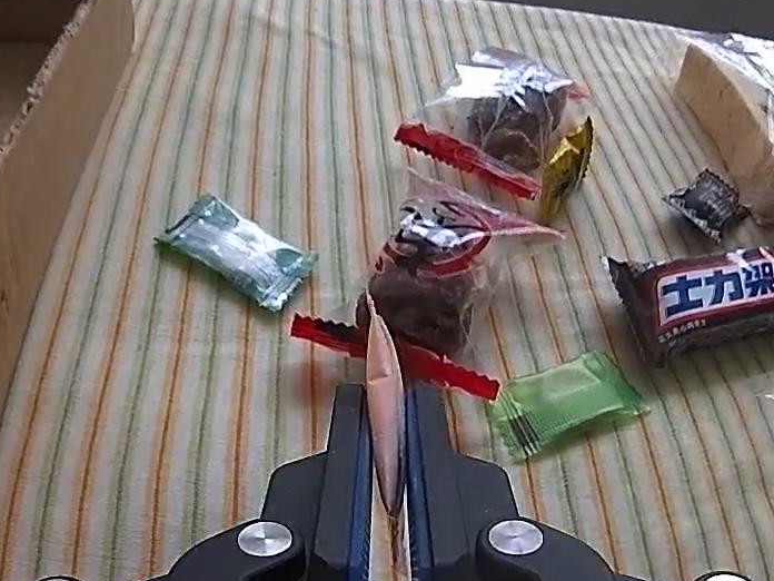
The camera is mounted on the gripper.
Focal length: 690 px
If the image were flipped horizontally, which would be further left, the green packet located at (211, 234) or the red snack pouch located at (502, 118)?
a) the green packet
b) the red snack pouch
b

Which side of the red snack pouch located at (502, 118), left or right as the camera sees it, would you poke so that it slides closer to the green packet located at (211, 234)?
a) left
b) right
b

